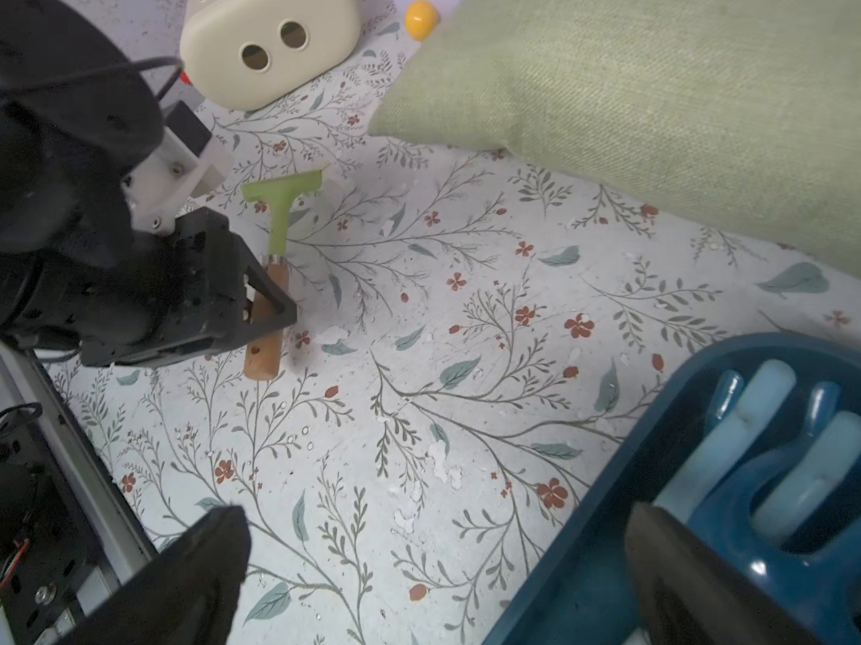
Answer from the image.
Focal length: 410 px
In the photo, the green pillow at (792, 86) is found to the right of the gripper.
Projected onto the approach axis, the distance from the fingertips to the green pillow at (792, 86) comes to 0.127m.
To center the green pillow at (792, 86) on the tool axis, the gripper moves 0.145m to the right and 0.085m up.
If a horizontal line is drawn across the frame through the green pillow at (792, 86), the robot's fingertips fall below it.
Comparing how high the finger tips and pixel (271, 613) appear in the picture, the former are higher.
